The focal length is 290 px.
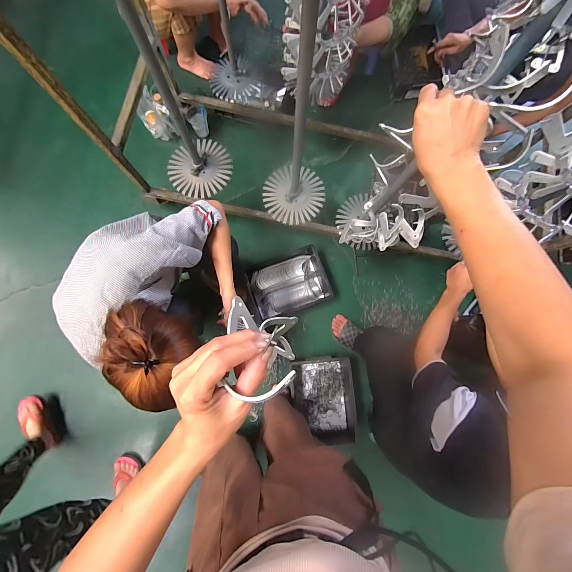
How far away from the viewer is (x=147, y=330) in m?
0.58

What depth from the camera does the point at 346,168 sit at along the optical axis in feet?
4.62

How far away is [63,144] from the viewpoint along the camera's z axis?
1387mm

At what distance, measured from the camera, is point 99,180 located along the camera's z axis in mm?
1353

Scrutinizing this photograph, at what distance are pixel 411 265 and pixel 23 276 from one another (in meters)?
1.78

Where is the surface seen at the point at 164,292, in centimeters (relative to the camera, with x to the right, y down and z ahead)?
(-30.6, 1.7, 72.3)

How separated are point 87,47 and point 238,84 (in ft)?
3.28

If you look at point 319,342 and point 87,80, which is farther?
point 87,80

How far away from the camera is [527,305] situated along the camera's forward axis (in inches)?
9.71

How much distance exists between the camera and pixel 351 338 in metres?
1.26

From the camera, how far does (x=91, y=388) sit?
1.23 m

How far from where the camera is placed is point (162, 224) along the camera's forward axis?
0.70 m

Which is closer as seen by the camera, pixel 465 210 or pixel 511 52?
pixel 465 210

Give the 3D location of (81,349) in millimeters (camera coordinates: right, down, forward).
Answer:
(-485, 150, 679)

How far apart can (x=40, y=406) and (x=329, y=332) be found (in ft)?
3.98

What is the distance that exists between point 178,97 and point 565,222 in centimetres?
143.6

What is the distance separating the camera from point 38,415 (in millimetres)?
1102

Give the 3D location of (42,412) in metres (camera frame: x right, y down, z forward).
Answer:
(-0.953, 0.497, 1.122)

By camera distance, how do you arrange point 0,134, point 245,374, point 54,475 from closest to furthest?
point 245,374
point 54,475
point 0,134

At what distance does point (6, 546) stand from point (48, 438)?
63.9cm

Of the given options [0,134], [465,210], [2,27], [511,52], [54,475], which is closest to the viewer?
[465,210]

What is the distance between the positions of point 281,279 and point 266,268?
0.08 metres
